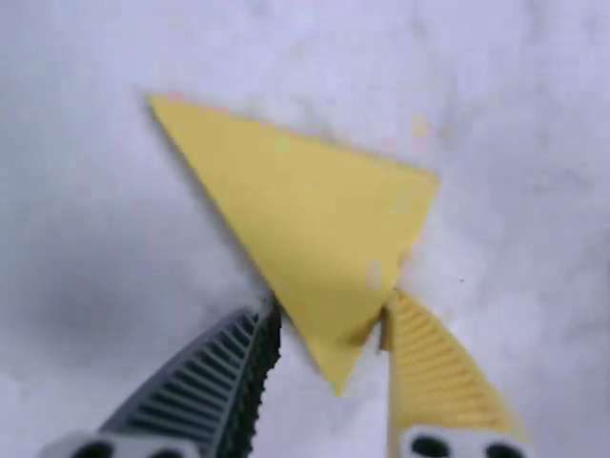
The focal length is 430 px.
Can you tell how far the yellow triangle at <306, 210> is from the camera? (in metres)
about 0.119 m

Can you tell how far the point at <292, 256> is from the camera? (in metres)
about 0.125 m

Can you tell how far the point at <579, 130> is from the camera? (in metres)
about 0.111 m

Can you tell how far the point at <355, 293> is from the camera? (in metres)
about 0.128 m

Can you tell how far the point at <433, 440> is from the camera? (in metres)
about 0.077 m

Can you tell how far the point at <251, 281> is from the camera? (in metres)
about 0.131 m

